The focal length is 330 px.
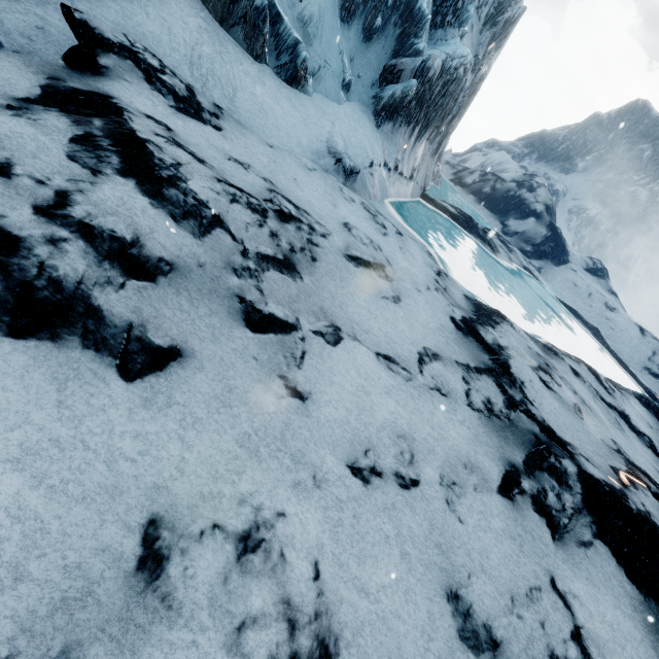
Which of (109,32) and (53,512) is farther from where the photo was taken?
(109,32)

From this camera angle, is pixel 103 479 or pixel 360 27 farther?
pixel 360 27

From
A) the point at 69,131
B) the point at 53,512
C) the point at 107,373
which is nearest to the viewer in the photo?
the point at 53,512

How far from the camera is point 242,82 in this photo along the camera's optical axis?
841 centimetres

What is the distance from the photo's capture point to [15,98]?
401cm

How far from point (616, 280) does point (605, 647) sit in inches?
3297

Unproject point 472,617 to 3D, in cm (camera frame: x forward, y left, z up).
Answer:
(327, -142, -286)

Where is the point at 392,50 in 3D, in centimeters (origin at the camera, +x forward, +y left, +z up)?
(1310, -252, 1107)

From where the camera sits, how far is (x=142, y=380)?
115 inches

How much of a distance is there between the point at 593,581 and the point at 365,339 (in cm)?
443

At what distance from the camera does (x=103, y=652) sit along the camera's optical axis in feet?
5.95

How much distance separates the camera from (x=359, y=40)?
487 inches

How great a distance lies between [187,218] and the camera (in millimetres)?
4168

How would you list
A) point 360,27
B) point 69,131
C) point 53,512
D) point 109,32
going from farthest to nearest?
point 360,27 → point 109,32 → point 69,131 → point 53,512

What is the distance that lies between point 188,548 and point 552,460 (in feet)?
19.1

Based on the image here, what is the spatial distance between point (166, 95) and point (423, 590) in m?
8.38

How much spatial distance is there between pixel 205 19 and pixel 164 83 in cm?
355

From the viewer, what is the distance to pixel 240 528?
8.48 feet

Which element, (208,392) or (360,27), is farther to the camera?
(360,27)

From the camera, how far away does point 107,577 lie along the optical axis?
2.03m

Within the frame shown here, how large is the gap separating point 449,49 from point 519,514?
18014 millimetres

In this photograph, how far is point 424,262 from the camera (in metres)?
10.4

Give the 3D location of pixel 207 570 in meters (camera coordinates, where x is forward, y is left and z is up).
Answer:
(2.29, 0.85, -1.68)
